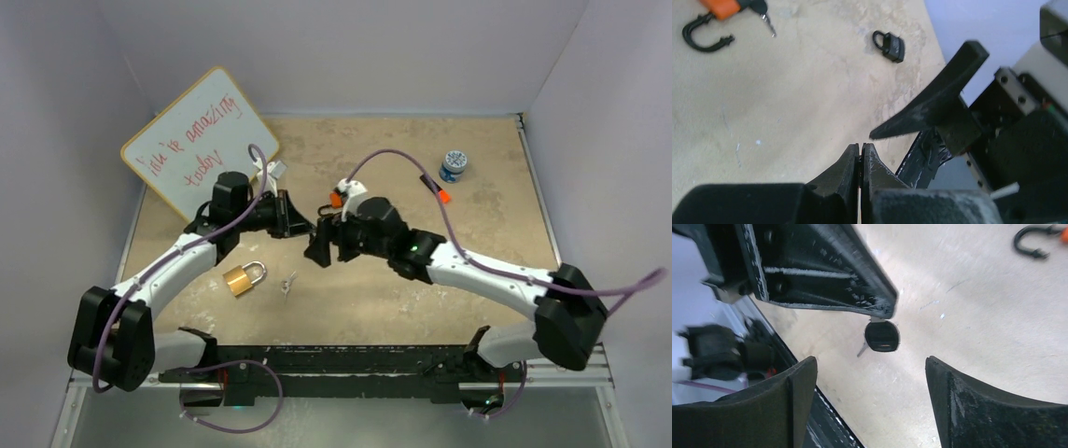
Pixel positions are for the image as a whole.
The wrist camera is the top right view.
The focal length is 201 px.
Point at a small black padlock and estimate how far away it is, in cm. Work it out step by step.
Position in the image: (890, 45)
Edge pixels: (884, 56), (893, 35)
Size in pixels = sqrt((893 - 884)^2 + (56 - 35)^2) = 23 px
Physical size: about 5.0 cm
Depth = focal length * physical size / size in pixels = 201 * 5.0 / 23 = 43.7 cm
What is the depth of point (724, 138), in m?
0.218
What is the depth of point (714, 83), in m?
0.216
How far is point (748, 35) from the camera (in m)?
0.246
